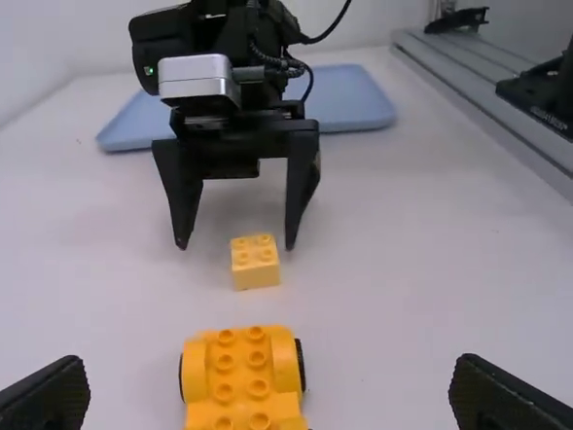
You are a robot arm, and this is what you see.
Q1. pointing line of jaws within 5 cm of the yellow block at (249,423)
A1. no

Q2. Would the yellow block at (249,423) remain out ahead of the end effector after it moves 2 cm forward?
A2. yes

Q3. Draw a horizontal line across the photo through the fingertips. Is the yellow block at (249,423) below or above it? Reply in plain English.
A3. The yellow block at (249,423) appears below the fingertips in the photo.

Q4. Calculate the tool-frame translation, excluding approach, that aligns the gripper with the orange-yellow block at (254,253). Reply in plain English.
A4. Move 1.1 cm left and 5.2 cm down.

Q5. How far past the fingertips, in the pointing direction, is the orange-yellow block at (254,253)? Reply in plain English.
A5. Something like 15.9 cm.

